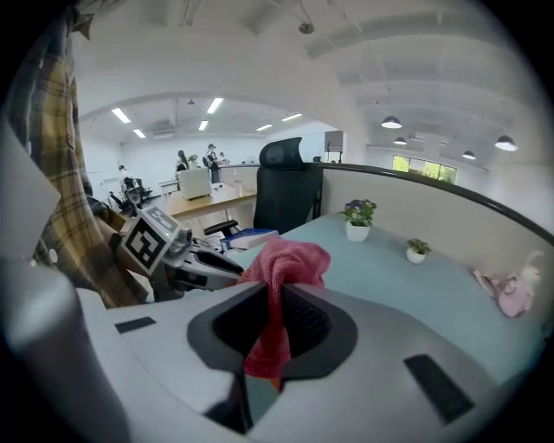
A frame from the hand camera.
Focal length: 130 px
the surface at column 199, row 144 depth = 4.26 m
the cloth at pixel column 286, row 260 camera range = 0.09 m
